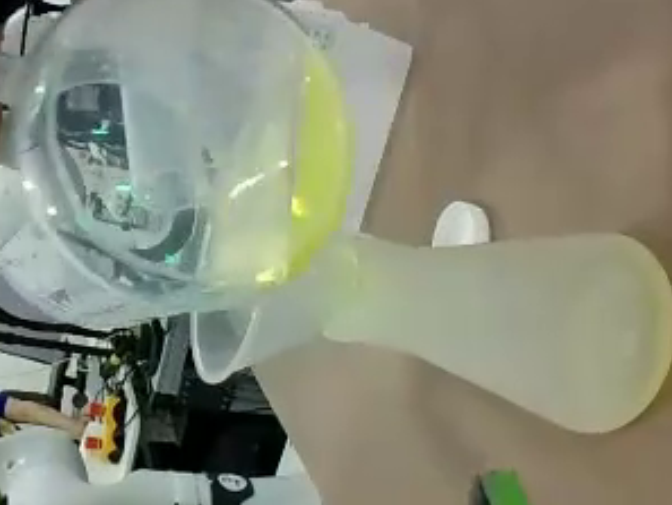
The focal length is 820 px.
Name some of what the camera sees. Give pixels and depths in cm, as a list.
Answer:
- flask (519, 322): 35.5 cm

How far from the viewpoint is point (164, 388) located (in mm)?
2052

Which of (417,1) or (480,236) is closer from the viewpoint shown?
(480,236)

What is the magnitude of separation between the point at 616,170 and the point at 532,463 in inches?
6.86

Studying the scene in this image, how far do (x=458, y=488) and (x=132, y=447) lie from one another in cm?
163.4

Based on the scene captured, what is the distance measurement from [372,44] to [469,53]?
96mm

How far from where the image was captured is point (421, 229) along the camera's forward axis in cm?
63.6

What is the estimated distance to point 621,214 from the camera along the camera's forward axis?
0.438 m

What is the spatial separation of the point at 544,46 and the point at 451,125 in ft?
0.375

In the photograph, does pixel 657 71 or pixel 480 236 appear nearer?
pixel 657 71

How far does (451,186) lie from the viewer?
609mm

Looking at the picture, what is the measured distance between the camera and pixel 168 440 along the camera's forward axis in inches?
99.39

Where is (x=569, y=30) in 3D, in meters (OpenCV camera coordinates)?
(0.153, -0.142, 0.503)

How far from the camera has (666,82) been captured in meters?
0.418

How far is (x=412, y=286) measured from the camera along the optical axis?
13.41 inches

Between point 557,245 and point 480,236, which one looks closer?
point 557,245

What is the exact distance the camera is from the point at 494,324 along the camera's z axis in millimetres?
352

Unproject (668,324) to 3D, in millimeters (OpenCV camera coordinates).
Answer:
(162, 33, 374)
